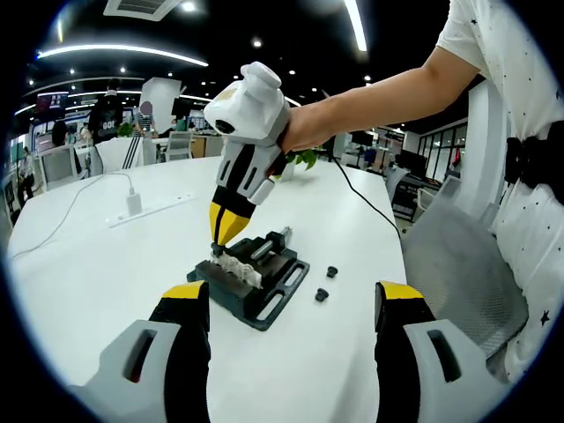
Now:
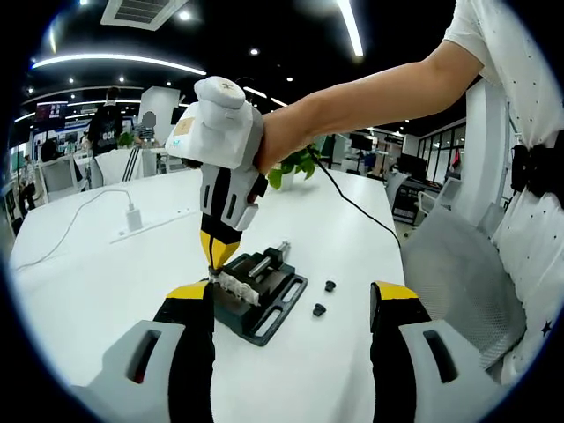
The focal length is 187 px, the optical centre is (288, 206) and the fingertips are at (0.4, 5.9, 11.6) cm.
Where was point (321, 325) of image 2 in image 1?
[323, 310]
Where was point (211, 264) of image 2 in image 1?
[215, 241]
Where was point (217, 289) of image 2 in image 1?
[217, 271]
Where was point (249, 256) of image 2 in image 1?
[251, 240]
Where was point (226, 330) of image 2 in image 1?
[227, 313]
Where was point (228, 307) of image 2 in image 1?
[230, 288]
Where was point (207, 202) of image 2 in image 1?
[224, 175]
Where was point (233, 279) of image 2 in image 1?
[236, 260]
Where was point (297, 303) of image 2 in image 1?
[299, 288]
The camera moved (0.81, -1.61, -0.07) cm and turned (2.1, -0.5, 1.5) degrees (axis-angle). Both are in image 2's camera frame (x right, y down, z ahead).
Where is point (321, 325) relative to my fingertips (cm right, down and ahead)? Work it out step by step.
Match in image 1: (323, 310)
Lens distortion: too large to triangulate
Depth ≈ 21.7 cm
Right of the camera ≈ 4.5 cm
Down from the camera ≈ 16.4 cm
Offset = (right, down, depth) - fingertips = (4.5, 16.4, 21.7) - (0.4, 5.9, 11.6) = (4.1, 10.5, 10.1) cm
Between the fingers? no
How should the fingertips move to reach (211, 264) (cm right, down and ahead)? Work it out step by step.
Match in image 1: (215, 241)
Lens distortion: too large to triangulate
Depth ≈ 21.2 cm
Right of the camera ≈ -9.7 cm
Down from the camera ≈ 7.4 cm
Offset = (right, down, depth) - fingertips = (-9.7, 7.4, 21.2) - (0.4, 5.9, 11.6) = (-10.1, 1.5, 9.6) cm
Between the fingers? no
